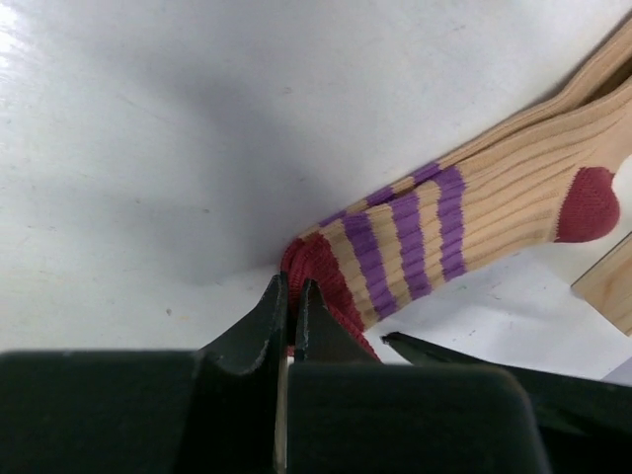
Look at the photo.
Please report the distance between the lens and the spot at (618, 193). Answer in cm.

23.2 cm

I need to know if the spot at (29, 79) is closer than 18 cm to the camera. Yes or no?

yes

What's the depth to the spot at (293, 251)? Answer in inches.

6.1 in

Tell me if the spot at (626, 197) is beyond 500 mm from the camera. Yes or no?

no

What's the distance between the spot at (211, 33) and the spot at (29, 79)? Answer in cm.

4.5 cm

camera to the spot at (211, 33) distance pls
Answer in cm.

9.9 cm

